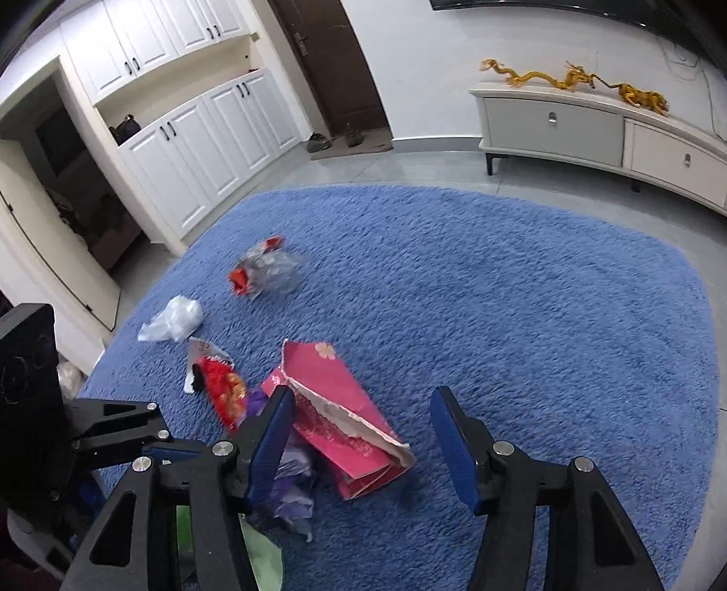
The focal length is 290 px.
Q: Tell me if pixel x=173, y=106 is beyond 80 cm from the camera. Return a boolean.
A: True
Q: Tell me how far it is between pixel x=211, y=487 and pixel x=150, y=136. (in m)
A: About 2.091 m apart.
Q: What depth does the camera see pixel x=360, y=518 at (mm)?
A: That's 95 mm.
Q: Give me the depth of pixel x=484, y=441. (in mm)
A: Roughly 75 mm from the viewpoint.
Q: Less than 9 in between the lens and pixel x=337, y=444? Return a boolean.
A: True
